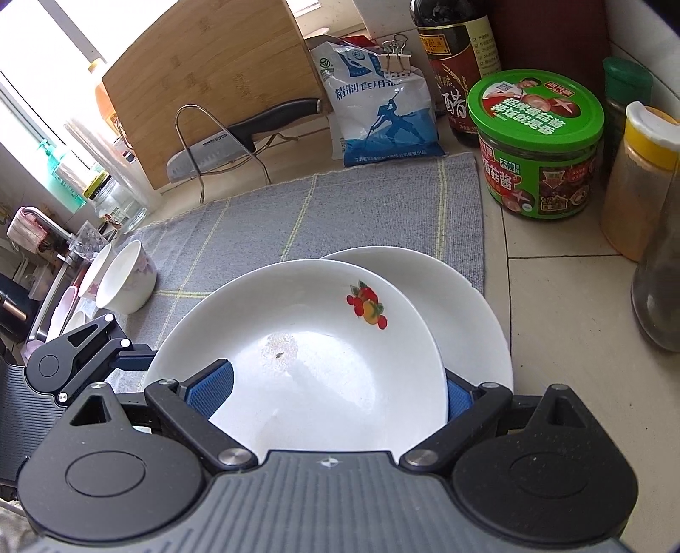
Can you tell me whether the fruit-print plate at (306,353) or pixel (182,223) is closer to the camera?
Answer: the fruit-print plate at (306,353)
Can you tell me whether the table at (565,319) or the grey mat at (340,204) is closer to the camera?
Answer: the table
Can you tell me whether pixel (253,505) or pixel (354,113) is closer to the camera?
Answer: pixel (253,505)
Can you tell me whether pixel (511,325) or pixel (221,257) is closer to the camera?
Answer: pixel (511,325)
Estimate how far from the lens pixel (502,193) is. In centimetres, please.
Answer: 20.0 cm
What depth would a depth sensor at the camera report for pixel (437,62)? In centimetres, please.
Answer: 20.6 cm
